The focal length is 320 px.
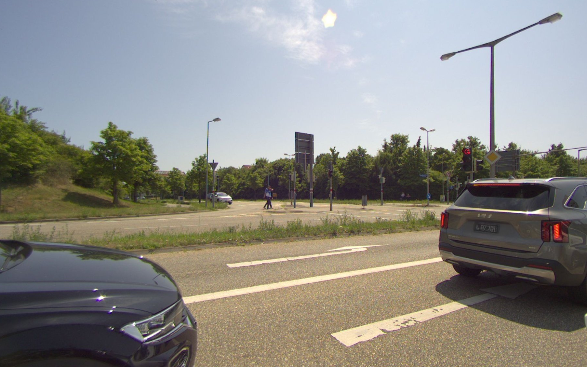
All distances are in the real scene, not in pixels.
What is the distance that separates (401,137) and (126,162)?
55.3 meters

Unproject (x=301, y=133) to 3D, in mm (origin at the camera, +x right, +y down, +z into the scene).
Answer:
(766, -4460, 30020)

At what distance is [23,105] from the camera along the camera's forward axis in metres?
30.9

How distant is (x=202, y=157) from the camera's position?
4302cm

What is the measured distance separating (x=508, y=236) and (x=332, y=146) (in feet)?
227

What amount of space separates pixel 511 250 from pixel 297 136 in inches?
1029

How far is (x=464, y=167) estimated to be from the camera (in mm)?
15523

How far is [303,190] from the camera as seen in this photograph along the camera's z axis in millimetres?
71536

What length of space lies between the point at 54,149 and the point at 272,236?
109 ft

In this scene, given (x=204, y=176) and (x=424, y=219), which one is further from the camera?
(x=204, y=176)

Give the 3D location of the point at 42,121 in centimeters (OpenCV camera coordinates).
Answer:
(-2593, -616, 3289)

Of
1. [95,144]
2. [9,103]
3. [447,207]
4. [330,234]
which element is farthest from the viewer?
[9,103]

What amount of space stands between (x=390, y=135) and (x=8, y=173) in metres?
62.1

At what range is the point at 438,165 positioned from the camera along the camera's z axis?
61269 mm

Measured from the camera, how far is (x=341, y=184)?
64341mm

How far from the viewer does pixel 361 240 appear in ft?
29.6

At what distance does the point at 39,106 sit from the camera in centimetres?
3297

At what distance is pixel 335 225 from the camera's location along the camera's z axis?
35.4ft

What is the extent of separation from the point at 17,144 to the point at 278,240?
20.9 meters

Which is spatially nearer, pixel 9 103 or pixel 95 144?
pixel 95 144

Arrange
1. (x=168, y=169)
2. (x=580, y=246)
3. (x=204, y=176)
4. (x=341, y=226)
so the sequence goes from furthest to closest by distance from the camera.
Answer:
(x=168, y=169) → (x=204, y=176) → (x=341, y=226) → (x=580, y=246)

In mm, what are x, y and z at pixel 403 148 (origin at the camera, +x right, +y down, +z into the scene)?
(20283, -6147, 59397)

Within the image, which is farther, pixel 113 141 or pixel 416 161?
pixel 416 161
